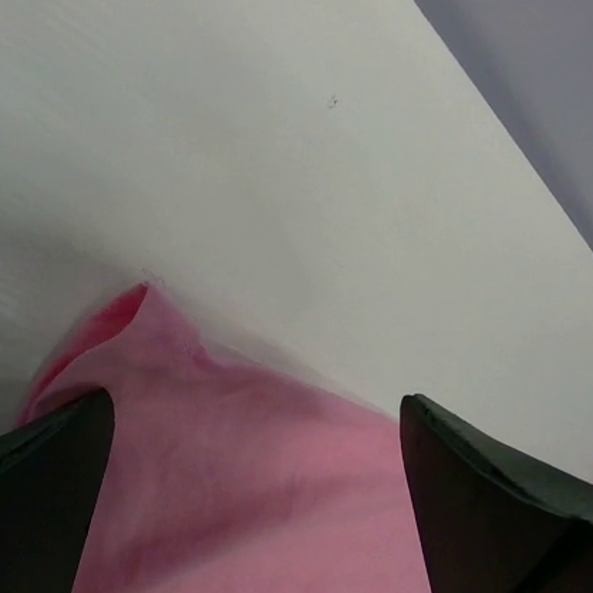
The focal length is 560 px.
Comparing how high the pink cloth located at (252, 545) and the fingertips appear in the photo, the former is lower.
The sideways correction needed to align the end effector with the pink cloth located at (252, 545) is 0.3 centimetres to the left.
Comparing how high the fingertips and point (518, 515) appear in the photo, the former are higher.
